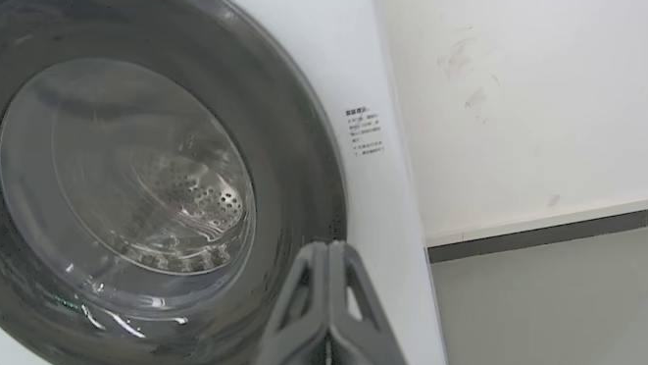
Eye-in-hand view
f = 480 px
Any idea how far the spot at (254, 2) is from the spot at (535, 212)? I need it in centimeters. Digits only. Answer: 88.8
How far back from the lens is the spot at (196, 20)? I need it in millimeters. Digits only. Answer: 414
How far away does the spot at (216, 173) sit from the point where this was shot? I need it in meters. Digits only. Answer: 0.558
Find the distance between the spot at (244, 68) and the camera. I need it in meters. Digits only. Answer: 0.423
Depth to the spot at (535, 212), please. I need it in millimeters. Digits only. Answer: 1108
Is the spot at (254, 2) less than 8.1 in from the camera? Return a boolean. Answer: False
